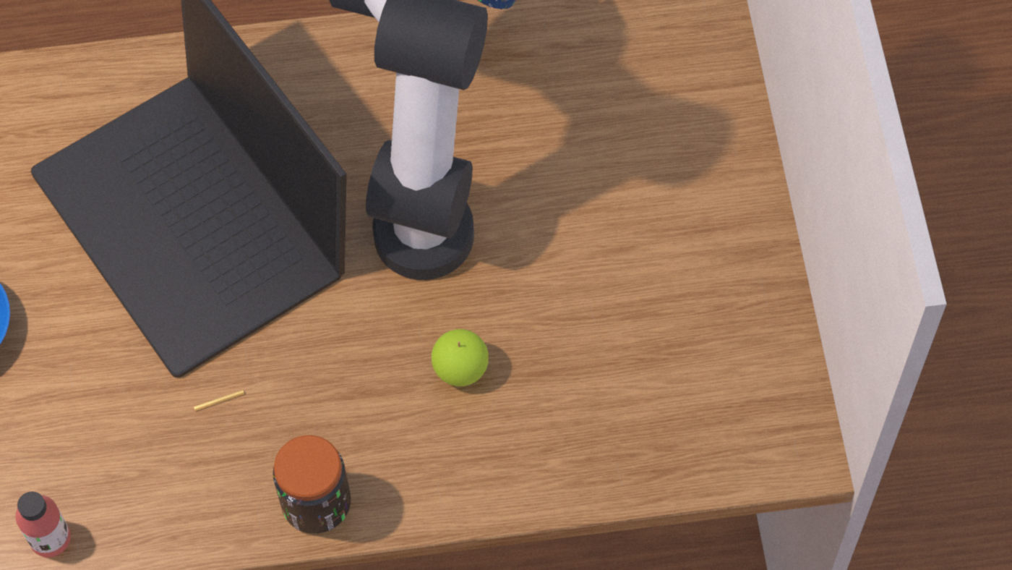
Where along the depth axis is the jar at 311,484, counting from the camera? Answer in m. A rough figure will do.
2.4 metres
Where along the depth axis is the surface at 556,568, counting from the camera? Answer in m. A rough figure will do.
3.2 metres
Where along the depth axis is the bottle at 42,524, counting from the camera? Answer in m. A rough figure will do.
2.4 metres
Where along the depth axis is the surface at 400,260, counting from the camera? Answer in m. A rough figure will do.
2.6 metres
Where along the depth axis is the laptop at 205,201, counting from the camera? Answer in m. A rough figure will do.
2.6 metres
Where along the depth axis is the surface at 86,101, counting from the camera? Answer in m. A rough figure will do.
2.7 metres
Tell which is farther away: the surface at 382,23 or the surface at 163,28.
the surface at 163,28
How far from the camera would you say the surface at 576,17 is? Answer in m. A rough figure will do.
2.8 metres
